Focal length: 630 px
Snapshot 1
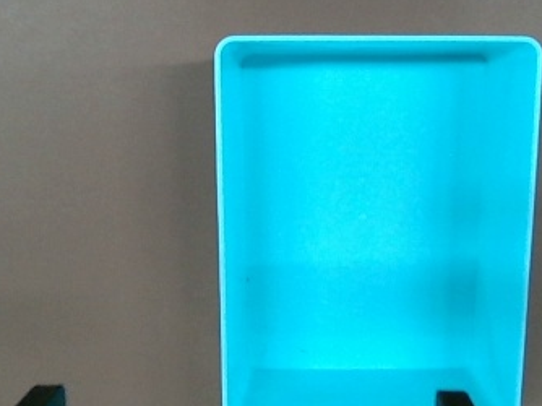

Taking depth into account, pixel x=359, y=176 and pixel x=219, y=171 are 14.5 cm apart.
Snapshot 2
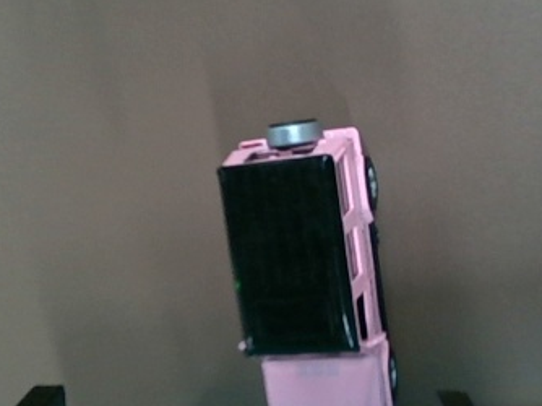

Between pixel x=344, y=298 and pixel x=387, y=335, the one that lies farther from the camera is pixel x=387, y=335.
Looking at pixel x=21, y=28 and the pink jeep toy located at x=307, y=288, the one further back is pixel x=21, y=28.
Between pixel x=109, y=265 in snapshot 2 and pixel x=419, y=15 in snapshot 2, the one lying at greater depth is pixel x=109, y=265 in snapshot 2.
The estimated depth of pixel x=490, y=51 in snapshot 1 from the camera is 50.9 cm.
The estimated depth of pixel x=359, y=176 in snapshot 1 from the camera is 56.6 cm.
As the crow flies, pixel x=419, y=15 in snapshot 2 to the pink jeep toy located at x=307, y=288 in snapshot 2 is 11.4 cm.
